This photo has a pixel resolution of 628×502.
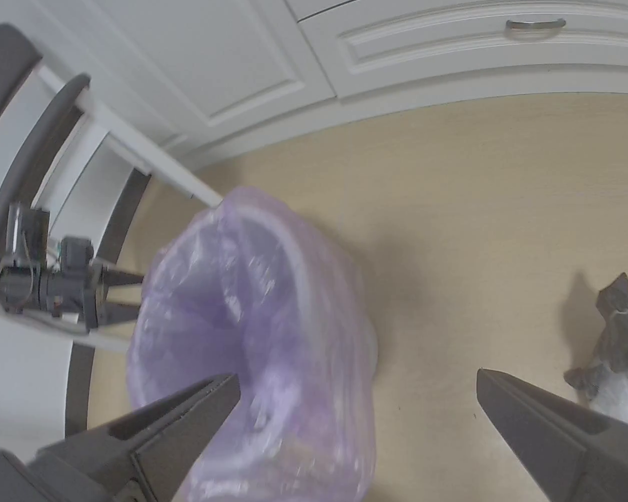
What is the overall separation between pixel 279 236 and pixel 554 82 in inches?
23.94

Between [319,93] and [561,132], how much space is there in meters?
0.494

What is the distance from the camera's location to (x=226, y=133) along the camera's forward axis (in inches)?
25.94

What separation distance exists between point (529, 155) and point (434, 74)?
0.234m

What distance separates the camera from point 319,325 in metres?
0.159

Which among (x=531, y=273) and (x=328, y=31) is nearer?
(x=531, y=273)

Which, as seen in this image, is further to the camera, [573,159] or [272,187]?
[272,187]

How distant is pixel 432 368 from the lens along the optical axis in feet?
1.013

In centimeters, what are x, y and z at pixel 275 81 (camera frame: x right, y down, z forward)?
(-9.1, -35.7, 49.1)

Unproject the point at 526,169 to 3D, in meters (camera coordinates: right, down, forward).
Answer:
(0.353, -0.140, 0.335)

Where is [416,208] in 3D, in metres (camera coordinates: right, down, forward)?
(0.173, -0.073, 0.413)

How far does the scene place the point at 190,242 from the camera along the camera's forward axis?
10.47 inches

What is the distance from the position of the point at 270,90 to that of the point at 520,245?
1.873ft

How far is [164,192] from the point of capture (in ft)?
3.116

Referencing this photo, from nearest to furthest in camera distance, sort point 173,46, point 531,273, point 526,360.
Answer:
point 526,360, point 531,273, point 173,46

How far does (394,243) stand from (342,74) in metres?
0.348

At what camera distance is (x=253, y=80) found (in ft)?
1.624

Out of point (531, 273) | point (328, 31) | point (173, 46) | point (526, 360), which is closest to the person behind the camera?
point (526, 360)

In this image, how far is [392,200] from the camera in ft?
1.453

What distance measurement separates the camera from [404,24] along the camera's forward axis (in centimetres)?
32.9

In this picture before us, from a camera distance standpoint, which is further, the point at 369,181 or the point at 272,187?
the point at 272,187

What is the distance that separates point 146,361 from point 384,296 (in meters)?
0.322

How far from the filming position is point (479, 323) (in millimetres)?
299
